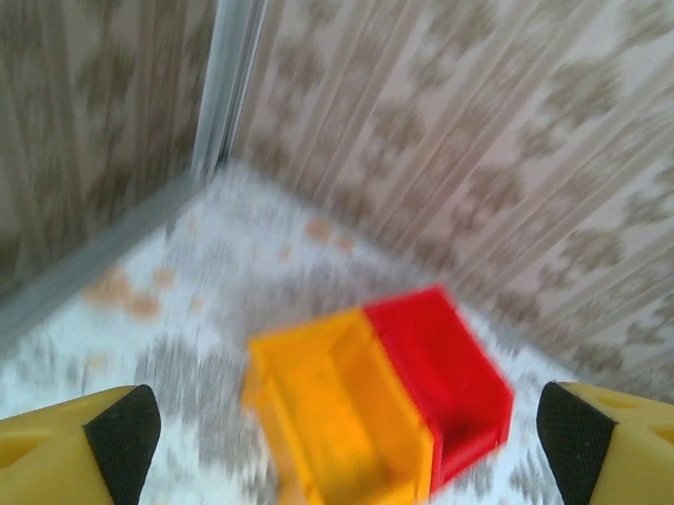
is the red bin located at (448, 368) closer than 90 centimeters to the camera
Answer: Yep
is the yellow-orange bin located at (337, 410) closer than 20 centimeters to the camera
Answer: Nope
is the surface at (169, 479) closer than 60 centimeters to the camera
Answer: Yep
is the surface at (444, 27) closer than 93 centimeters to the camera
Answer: Yep
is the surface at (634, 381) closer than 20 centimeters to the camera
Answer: Nope
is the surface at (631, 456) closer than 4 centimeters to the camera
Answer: Nope
